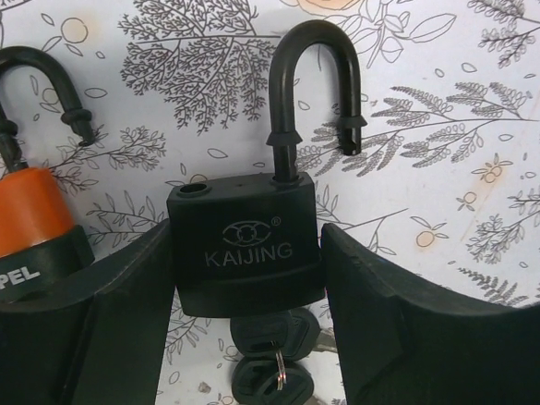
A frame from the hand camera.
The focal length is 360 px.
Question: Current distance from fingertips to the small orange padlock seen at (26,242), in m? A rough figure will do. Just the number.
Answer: 0.08

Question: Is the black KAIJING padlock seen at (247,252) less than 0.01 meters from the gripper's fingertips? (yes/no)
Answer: No

